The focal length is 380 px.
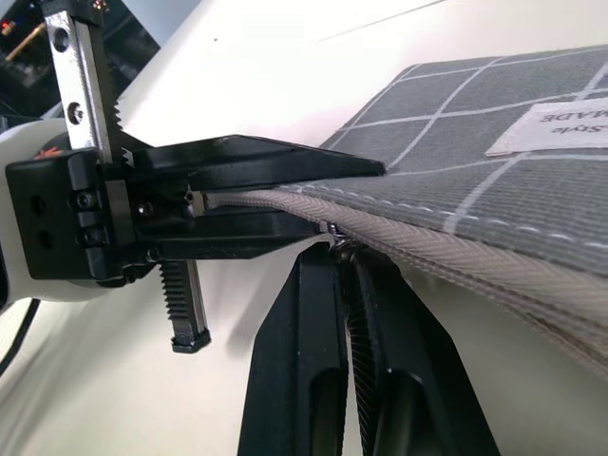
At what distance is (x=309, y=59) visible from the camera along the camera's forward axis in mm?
281

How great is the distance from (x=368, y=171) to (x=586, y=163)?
0.144ft

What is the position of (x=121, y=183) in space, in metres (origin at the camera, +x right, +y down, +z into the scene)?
(-0.052, -0.013, 0.108)

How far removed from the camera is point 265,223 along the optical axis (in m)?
0.099

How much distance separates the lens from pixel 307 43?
301 mm

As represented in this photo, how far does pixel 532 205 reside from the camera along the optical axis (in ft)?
0.202

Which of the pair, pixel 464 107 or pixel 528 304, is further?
pixel 464 107

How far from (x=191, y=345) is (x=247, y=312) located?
28 mm

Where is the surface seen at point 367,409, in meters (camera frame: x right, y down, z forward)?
(0.012, 0.032, 0.065)

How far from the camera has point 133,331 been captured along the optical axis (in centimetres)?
20.8

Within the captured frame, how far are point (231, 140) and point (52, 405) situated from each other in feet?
0.694

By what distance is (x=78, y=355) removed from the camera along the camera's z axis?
8.94 inches

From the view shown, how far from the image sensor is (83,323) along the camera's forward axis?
0.803 feet

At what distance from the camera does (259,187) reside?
101 mm

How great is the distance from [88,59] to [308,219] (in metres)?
0.078

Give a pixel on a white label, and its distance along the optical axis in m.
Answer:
(560, 124), 0.084 m

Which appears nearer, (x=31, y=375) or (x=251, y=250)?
(x=251, y=250)

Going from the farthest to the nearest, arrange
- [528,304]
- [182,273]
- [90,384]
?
[90,384] → [182,273] → [528,304]
